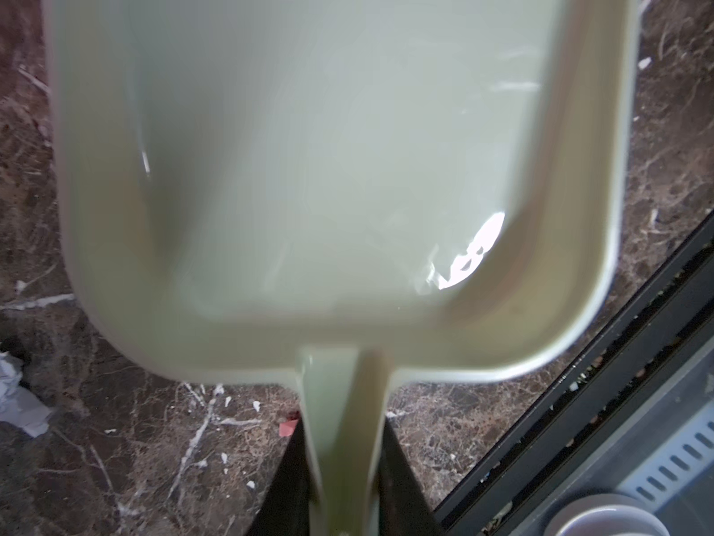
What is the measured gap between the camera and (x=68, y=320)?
0.221 m

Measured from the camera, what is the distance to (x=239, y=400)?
23.4 centimetres

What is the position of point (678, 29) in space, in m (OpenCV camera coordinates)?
(0.186, -0.129, 0.179)

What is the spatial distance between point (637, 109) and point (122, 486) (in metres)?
0.462

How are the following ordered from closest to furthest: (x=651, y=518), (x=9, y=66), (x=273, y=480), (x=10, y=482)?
1. (x=273, y=480)
2. (x=9, y=66)
3. (x=651, y=518)
4. (x=10, y=482)

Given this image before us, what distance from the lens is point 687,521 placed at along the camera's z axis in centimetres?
24.7

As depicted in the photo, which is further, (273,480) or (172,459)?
(172,459)

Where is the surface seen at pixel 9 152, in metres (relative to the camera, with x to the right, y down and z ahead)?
(-0.243, -0.075, 0.195)

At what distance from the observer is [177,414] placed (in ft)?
0.780

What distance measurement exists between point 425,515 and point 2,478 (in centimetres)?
40.0

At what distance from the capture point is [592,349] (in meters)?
0.222

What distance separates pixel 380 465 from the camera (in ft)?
0.247

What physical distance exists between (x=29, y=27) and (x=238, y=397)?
27.2 cm

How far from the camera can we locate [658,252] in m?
0.207

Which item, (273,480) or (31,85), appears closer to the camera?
(273,480)

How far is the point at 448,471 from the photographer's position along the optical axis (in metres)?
0.246

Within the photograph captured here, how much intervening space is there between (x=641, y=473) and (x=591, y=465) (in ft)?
0.119

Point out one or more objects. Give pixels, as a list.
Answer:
- dustpan (341,162)
